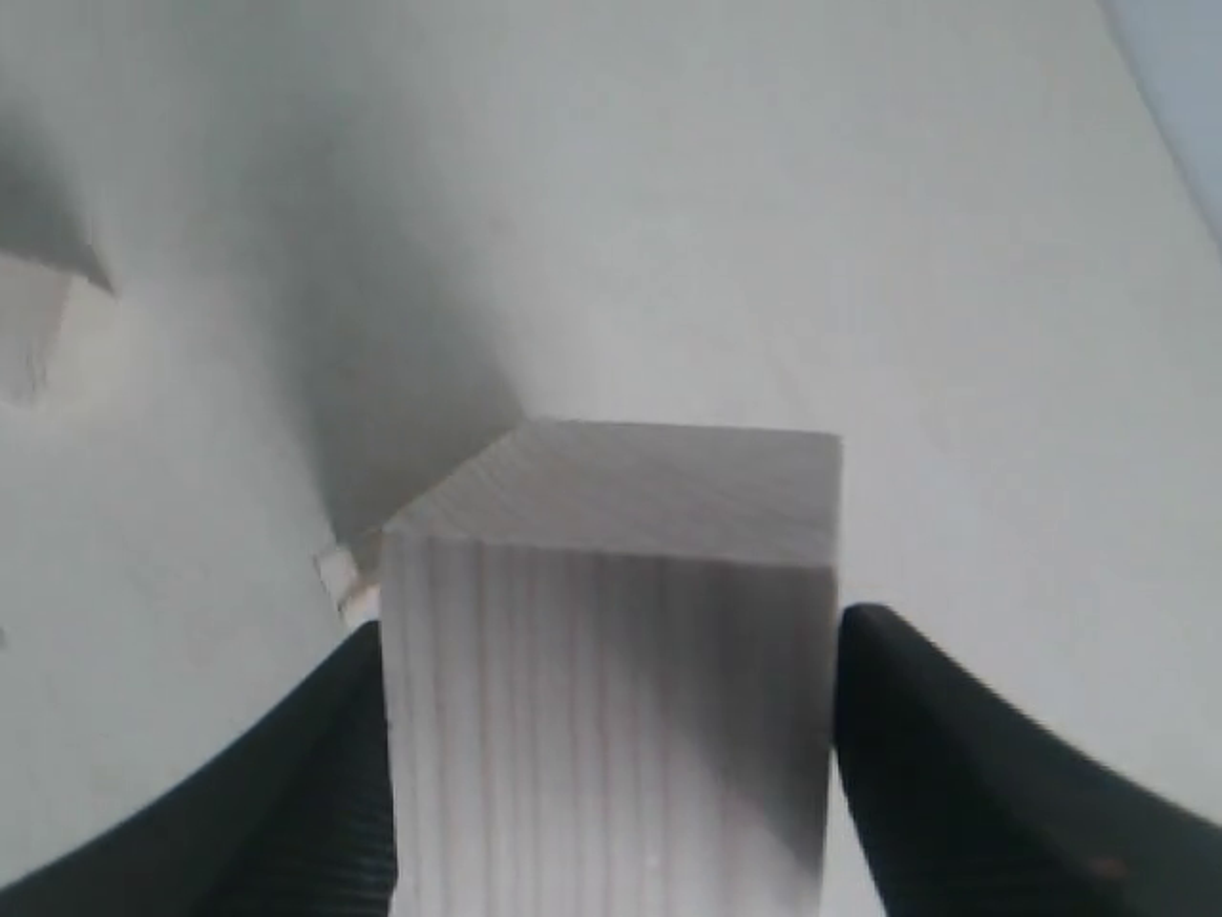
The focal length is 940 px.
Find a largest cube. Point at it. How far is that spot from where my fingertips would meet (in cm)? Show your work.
Where the fingertips would meet: pixel (620, 686), depth ≈ 12.0 cm
Largest cube: pixel (608, 597), depth ≈ 10.2 cm
Ahead = object depth - fingertip depth = 10.2 - 12.0 = -1.8 cm
Right of the fingertips ≈ -0.2 cm
Down from the fingertips ≈ -1.5 cm
Distance = √(ahead² + right² + down²) = √((-1.8)² + (-0.2)² + (-1.5)²) = 2.4 cm
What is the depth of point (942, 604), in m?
0.368
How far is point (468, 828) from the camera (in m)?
0.107
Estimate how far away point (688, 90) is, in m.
0.365
